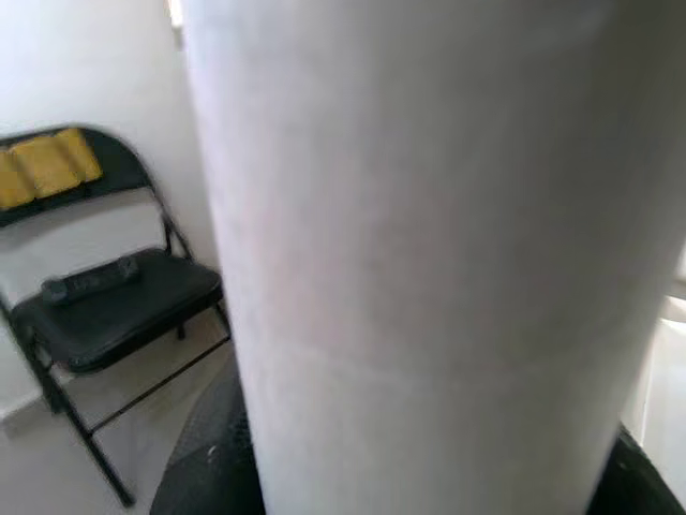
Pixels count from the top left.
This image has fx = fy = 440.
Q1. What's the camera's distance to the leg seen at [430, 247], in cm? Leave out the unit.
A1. 5.2

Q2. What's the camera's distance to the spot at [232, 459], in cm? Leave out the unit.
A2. 6.6

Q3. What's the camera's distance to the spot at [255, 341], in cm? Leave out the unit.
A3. 6.6

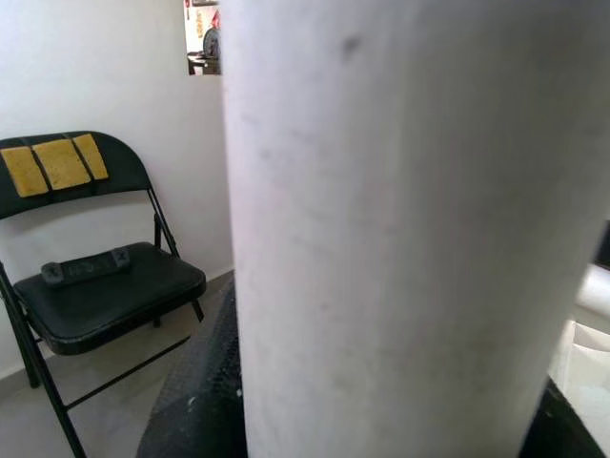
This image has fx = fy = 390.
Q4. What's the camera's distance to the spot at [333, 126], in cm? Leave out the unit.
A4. 5.1

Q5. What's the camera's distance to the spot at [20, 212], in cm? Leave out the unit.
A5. 87.5

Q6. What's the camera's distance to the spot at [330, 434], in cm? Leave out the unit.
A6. 6.7

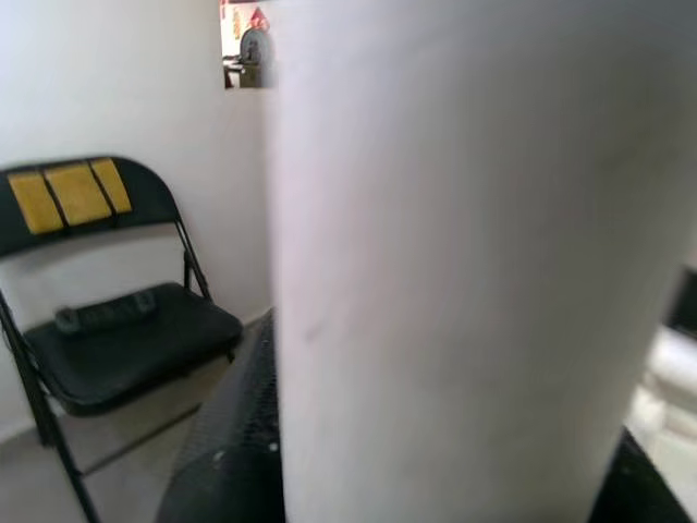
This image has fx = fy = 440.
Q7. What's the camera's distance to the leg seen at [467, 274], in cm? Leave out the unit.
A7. 5.8

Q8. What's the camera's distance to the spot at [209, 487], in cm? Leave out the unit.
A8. 6.4

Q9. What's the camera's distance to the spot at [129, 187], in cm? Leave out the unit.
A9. 98.4

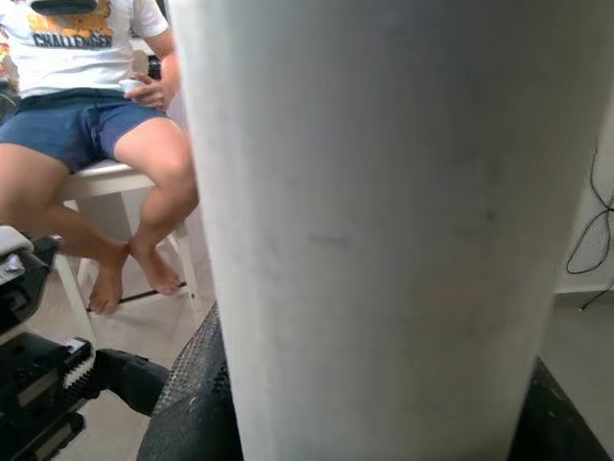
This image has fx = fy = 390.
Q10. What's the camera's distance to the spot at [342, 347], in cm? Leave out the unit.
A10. 6.0

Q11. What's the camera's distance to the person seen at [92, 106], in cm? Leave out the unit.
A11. 99.9

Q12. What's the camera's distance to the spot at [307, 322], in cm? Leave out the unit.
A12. 5.9

